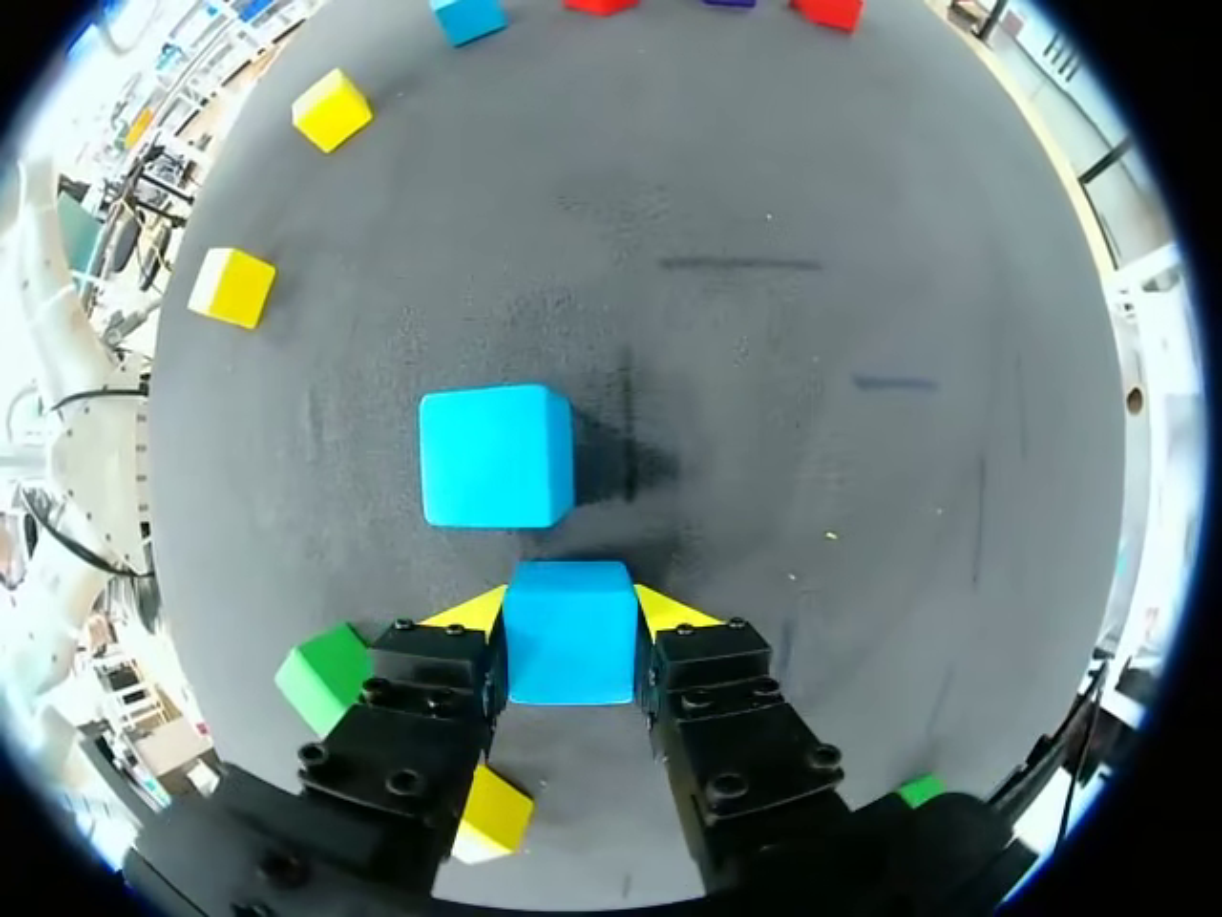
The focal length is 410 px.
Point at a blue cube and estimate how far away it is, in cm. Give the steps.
Pixel: (493, 444)
Opposite edges: (494, 387), (499, 527)
Size in the image = √((499 - 494)² + (527 - 387)²) = 140 px
Actual size ≈ 2.9 cm
Depth = focal length · actual size / size in the image = 410 · 2.9 / 140 = 8.5 cm
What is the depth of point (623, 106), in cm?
11.0
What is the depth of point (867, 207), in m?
0.10
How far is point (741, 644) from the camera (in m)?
0.07
